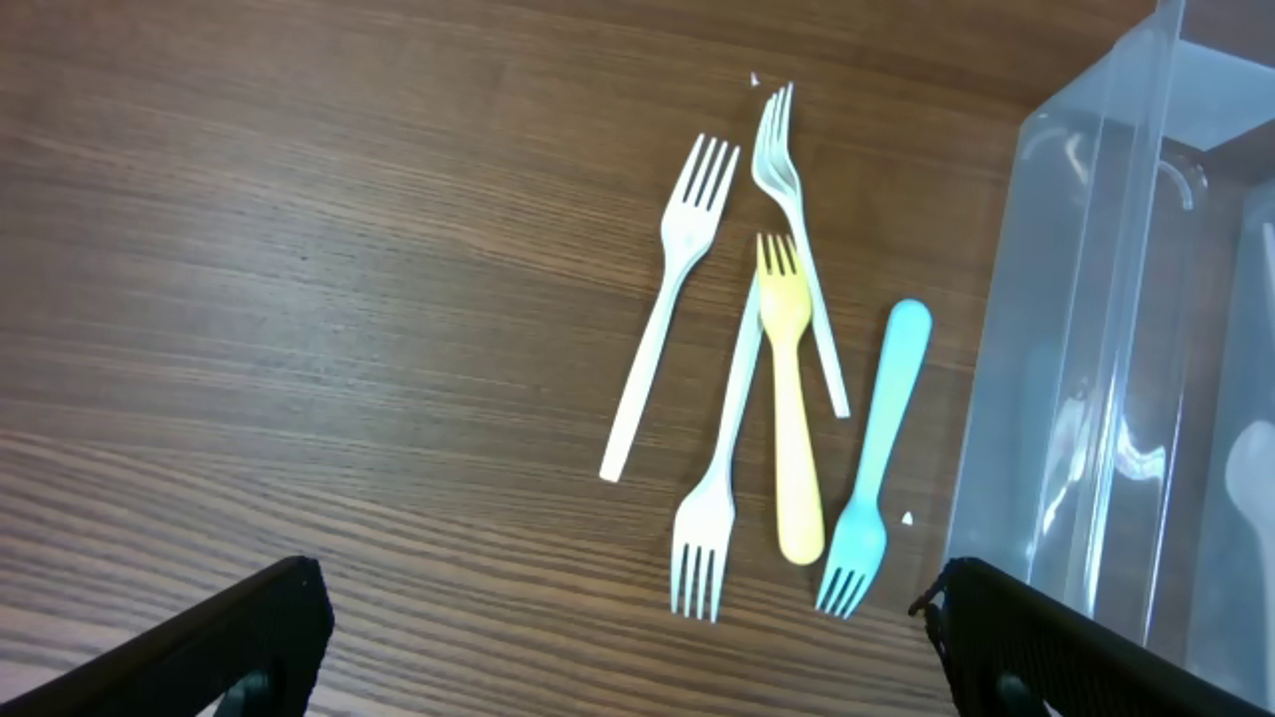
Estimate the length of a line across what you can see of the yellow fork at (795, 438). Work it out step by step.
Actual span ≈ 15.5 cm
Edge pixels: (780, 238), (805, 561)
Span in the image = sqrt((805 - 780)^2 + (561 - 238)^2) = 324 px
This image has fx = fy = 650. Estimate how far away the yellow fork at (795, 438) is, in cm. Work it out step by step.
Depth = focal length * actual span / span in the image = 650 * 15.5 / 324 = 31.1 cm
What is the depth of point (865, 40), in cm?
34.0
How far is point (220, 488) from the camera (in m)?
0.286
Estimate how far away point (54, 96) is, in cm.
30.4
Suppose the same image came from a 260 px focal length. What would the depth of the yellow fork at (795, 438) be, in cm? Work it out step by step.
Depth = focal length * actual span / span in the image = 260 * 15.5 / 324 = 12.4 cm
